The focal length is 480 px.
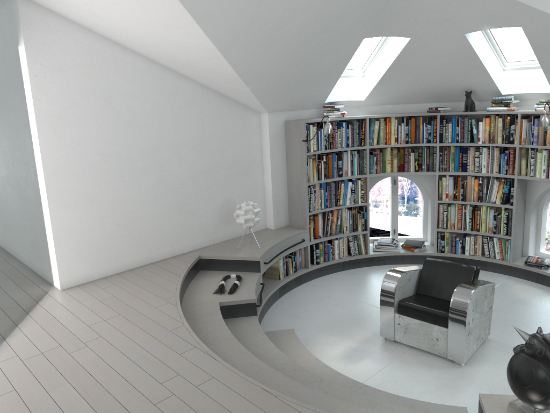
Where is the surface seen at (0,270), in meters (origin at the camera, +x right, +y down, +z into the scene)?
(-2.92, 0.83, 5.06)

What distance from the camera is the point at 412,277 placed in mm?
4718

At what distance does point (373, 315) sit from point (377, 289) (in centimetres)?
71

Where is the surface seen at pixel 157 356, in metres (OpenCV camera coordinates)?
(-0.80, 1.11, 3.23)

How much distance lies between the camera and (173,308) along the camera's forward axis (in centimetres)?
395

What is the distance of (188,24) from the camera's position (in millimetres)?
3645

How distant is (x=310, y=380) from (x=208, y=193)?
8.65 feet

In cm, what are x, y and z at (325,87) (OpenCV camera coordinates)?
(62, -127, 579)

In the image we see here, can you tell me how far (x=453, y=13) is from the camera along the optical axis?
4.80 m

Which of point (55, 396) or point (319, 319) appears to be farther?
point (319, 319)

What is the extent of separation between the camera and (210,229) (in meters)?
5.56

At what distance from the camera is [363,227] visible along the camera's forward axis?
254 inches

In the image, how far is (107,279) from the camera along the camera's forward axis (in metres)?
4.67

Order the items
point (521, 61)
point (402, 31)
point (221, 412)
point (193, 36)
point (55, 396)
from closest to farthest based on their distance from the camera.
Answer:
point (221, 412) < point (55, 396) < point (193, 36) < point (402, 31) < point (521, 61)

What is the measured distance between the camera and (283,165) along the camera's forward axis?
6.08 m

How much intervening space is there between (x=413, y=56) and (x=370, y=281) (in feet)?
9.13

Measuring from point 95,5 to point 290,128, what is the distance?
2797 mm

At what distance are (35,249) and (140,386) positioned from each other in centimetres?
257

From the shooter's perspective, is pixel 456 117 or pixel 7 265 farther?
pixel 456 117

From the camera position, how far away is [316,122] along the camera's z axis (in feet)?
20.0

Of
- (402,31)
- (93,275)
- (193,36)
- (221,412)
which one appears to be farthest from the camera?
(402,31)

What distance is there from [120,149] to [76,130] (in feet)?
1.52

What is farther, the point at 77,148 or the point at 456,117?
the point at 456,117
